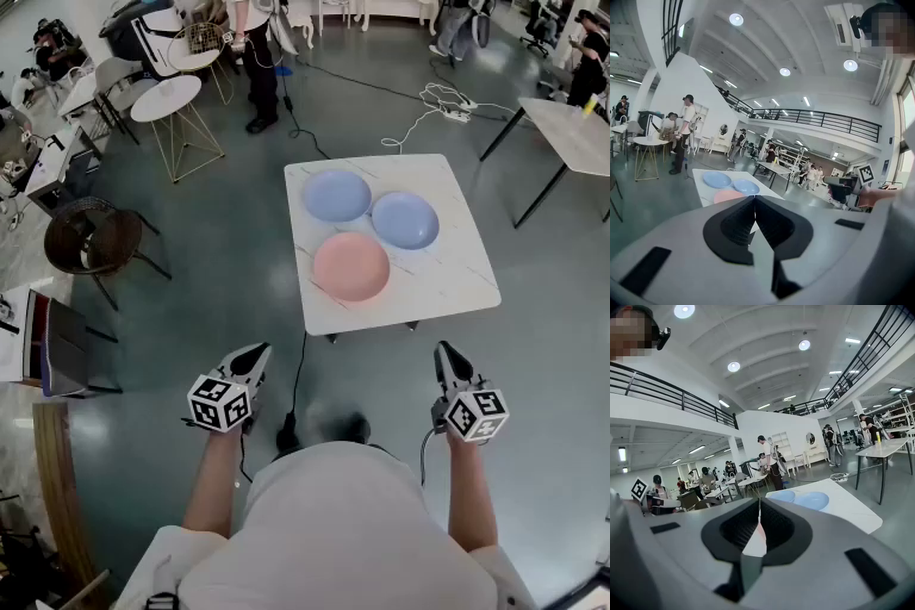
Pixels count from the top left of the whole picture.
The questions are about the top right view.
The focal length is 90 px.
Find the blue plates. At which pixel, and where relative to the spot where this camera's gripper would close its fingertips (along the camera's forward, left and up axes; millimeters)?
[717, 179], offset (620, 397, -193)

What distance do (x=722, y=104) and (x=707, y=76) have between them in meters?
1.479

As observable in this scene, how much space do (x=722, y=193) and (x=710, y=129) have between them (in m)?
3.966

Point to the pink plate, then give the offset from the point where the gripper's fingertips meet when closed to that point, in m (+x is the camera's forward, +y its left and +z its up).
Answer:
(729, 196), offset (0.443, 0.218, -0.248)

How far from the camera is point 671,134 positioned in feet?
5.800

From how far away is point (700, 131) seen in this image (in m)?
3.333

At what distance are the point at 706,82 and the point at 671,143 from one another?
2.905 metres

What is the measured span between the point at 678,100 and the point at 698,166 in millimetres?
2765

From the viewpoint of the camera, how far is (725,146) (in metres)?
4.460

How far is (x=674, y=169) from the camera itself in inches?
56.85

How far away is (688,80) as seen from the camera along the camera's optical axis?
2278 millimetres

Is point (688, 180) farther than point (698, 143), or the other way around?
point (698, 143)

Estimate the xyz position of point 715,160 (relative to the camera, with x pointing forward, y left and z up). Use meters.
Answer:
(3.200, 1.829, -0.293)

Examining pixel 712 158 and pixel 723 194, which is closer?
pixel 723 194

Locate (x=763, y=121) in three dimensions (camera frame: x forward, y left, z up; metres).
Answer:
(5.413, -0.074, 1.938)

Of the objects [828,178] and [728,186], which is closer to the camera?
[828,178]

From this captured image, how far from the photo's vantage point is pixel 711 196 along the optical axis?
0.503m

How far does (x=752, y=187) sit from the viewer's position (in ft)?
2.783

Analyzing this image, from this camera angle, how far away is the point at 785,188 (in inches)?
132.48
